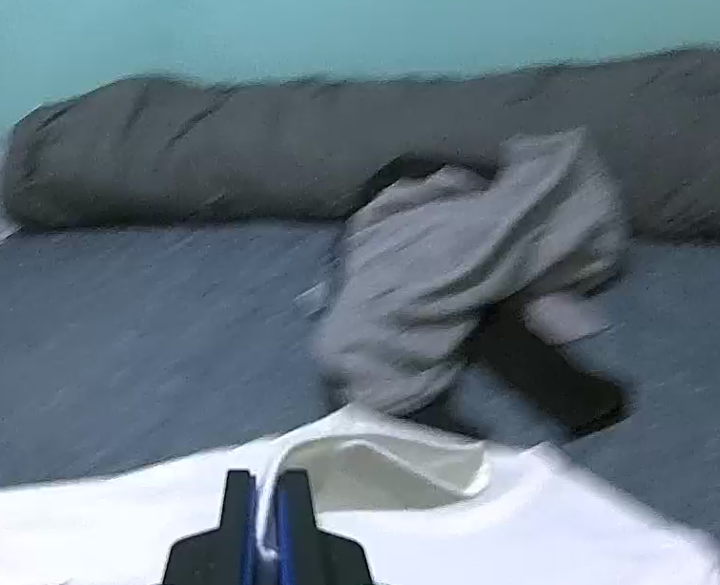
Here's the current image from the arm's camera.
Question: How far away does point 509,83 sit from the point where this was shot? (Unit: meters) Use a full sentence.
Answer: Point 509,83 appears at a camera distance of 0.909 meters.

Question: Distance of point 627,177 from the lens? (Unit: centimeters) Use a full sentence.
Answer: The camera sees point 627,177 at a depth of 77.2 centimeters.

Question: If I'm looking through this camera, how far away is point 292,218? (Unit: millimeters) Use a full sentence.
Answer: In this image, the depth of point 292,218 is roughly 960 millimeters.

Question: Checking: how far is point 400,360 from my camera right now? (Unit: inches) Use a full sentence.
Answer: Point 400,360 sits 23.3 inches from the camera.

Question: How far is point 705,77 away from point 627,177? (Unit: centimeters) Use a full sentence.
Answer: The estimated distance from point 627,177 to point 705,77 is 23.8 centimeters.

